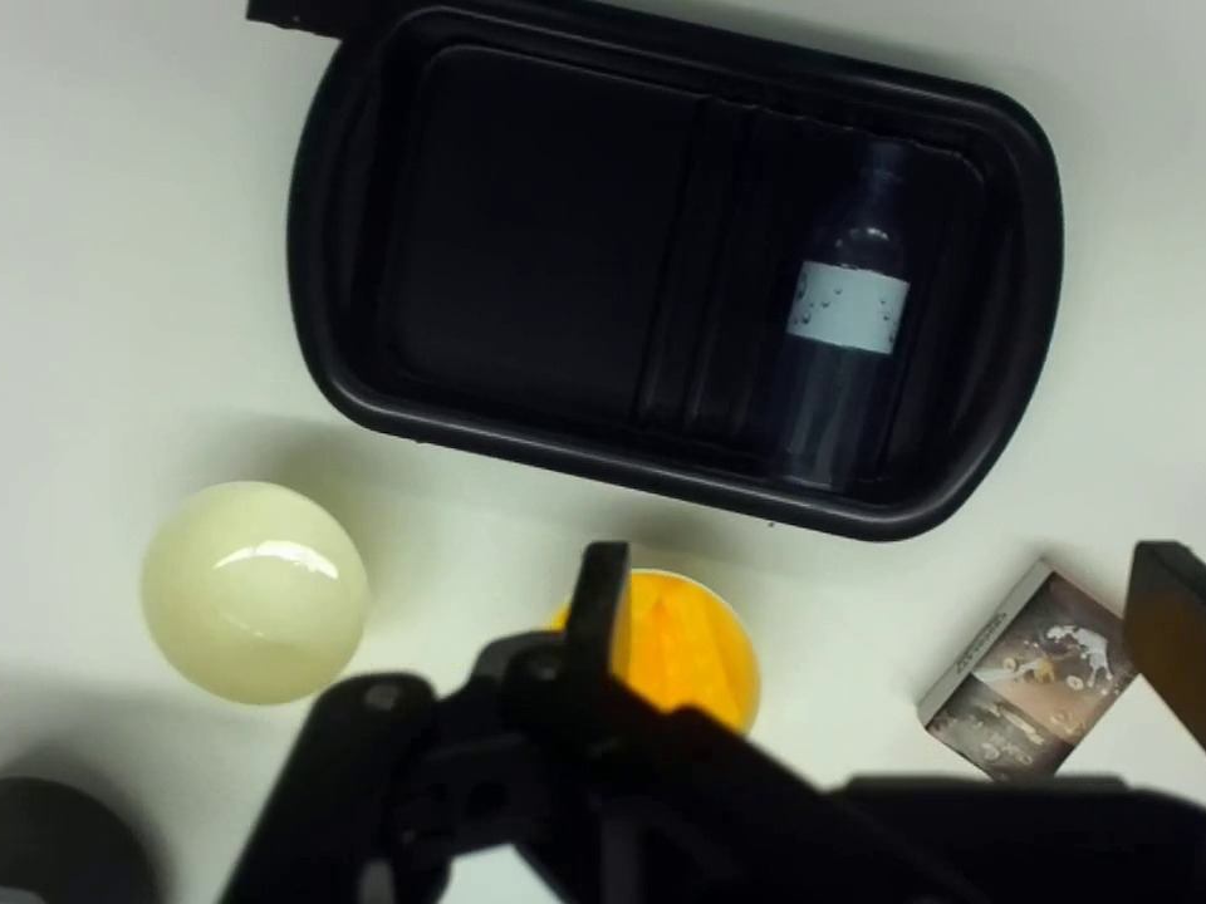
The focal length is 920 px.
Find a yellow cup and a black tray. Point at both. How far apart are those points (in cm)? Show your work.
Yellow cup: pixel (695, 667), depth ≈ 31.5 cm
Black tray: pixel (577, 165), depth ≈ 32.8 cm
Gap across the image ≈ 18.1 cm
Depth gap = 32.8 - 31.5 = 1.3 cm
Distance = √(gap across the image² + depth gap²) = √(18.1² + 1.3²) = 18.1 cm
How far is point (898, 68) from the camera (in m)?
0.322
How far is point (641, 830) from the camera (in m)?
0.093
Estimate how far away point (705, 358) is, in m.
0.337
